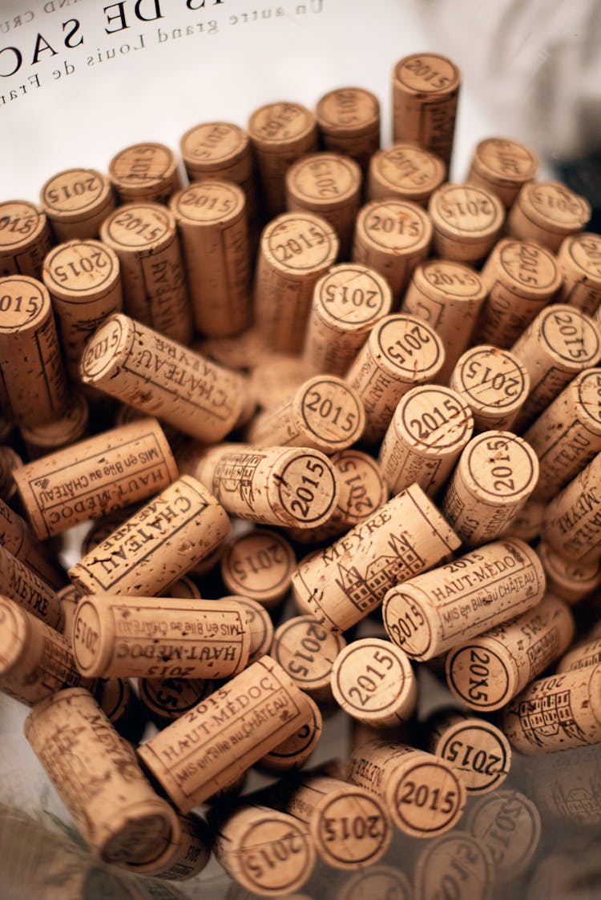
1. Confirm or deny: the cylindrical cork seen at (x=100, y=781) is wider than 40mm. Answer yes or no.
No
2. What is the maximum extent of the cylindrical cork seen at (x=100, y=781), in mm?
49
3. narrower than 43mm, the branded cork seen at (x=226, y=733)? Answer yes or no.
Yes
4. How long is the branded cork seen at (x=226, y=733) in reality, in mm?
44
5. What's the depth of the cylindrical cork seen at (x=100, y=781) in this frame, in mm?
311
